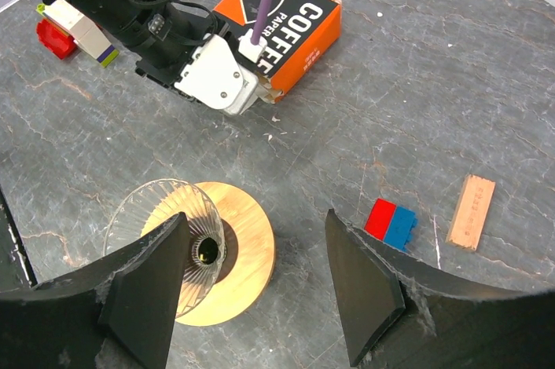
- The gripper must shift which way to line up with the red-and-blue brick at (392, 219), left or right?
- Right
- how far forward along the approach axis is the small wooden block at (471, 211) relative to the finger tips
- 10.6cm
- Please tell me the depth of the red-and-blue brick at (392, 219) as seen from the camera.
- 32.7cm
